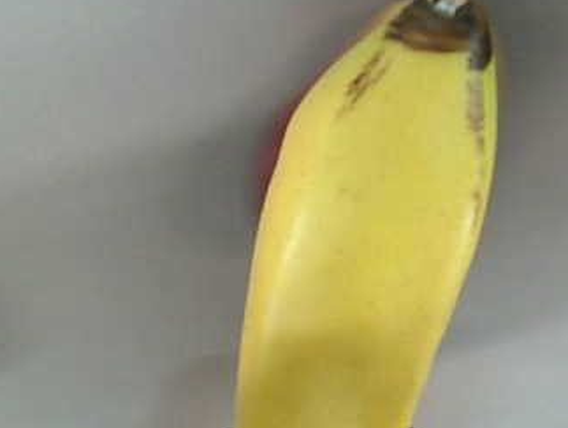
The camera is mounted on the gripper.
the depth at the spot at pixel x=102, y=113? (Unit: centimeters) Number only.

30.7

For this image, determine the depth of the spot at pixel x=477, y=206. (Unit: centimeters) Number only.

10.9

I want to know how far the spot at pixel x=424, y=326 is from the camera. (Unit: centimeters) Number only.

11.2

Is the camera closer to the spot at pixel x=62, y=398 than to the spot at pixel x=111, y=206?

no

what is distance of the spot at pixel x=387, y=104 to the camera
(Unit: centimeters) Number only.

10.7

